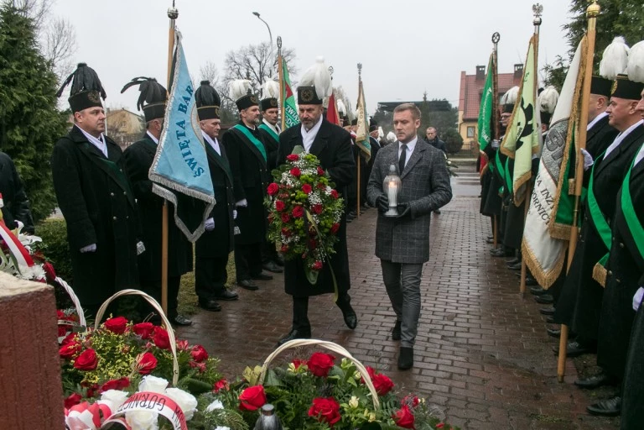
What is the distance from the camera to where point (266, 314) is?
6.14m

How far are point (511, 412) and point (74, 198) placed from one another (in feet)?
12.8

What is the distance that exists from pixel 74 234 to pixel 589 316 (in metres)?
4.31

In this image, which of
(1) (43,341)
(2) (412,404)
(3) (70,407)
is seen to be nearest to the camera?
(1) (43,341)

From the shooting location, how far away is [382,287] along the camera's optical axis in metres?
7.36

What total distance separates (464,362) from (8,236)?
3823 millimetres

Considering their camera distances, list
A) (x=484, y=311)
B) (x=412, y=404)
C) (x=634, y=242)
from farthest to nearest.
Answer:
(x=484, y=311) > (x=634, y=242) > (x=412, y=404)

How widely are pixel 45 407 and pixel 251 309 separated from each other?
206 inches

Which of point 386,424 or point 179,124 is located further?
point 179,124

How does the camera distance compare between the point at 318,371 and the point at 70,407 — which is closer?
the point at 70,407

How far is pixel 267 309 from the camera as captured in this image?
634 cm

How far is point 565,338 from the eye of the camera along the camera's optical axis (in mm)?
4301

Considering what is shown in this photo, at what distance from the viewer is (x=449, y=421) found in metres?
3.71

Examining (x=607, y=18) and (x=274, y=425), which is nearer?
(x=274, y=425)

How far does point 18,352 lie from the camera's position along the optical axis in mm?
1081

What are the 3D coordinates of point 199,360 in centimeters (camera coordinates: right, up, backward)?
(-58, -69, -250)

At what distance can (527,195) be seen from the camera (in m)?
6.75

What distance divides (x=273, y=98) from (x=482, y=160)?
4299 mm

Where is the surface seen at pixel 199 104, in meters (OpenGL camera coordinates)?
(-1.47, 1.32, -6.32)

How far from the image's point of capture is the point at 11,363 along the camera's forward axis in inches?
42.3

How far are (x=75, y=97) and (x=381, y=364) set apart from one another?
11.8ft

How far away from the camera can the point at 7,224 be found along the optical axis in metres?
4.60

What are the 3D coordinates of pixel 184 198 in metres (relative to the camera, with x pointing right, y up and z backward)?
(-1.45, 0.17, -5.57)
